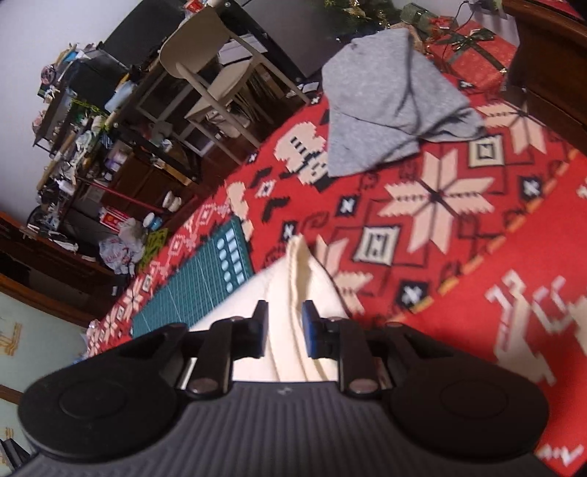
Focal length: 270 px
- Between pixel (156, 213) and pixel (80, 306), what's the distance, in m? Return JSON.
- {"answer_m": 1.849}
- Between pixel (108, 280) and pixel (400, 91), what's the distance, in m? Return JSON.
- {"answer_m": 2.675}
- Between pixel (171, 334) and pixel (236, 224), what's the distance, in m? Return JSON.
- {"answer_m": 0.283}
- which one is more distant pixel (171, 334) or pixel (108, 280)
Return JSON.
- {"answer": "pixel (108, 280)"}
